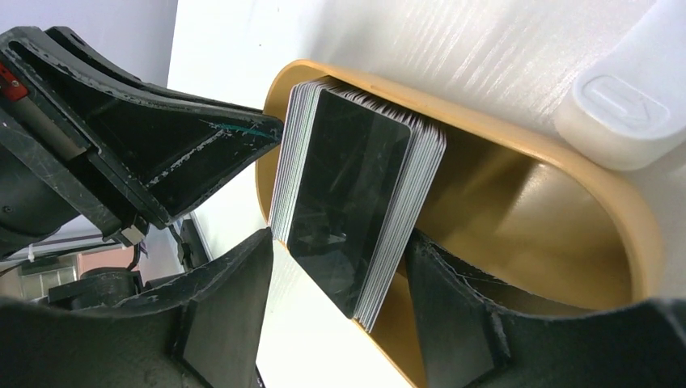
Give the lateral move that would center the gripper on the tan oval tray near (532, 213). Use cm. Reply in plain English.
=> Relative to the jaws, the side-to-side position of the tan oval tray near (532, 213) is 7.6cm to the right.
